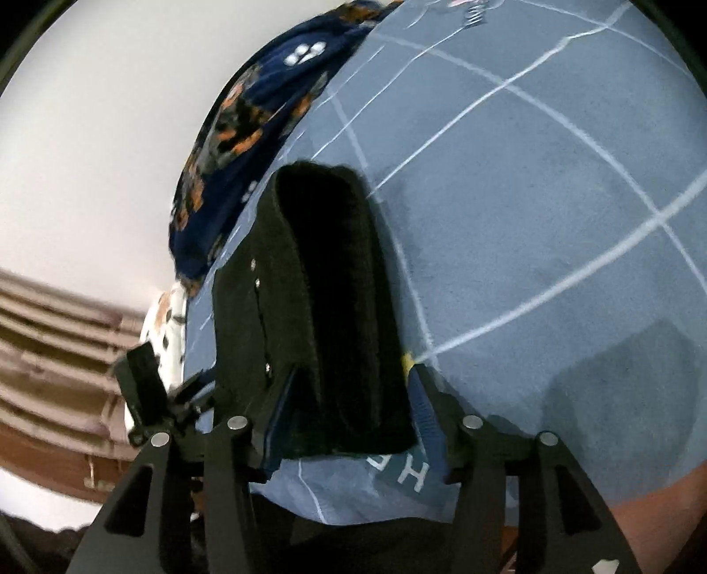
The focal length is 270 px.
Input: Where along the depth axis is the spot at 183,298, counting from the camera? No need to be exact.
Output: 33 inches.
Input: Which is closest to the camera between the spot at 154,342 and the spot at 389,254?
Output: The spot at 389,254.
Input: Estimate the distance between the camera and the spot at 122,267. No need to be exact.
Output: 32 inches.
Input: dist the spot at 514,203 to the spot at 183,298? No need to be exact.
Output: 39 inches.
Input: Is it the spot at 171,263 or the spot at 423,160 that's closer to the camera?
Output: The spot at 423,160.
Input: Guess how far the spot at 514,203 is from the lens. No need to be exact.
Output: 4 inches.
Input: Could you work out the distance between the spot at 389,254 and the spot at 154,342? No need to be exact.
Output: 39 inches.
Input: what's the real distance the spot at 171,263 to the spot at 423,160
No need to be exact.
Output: 40 inches.
